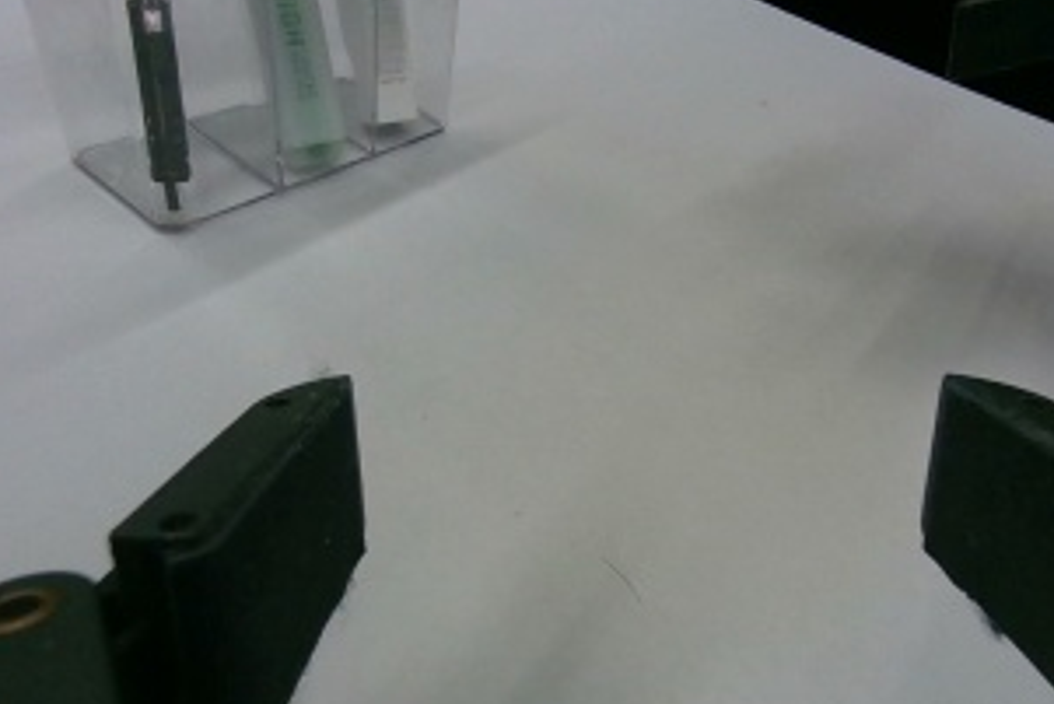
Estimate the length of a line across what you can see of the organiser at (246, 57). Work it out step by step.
Physical span ≈ 13.3 cm
Opposite edges: (50, 85), (449, 85)
Span in the image = 449 - 50 = 399 px
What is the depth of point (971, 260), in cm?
33.1
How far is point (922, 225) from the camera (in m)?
0.345
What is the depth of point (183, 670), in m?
0.065
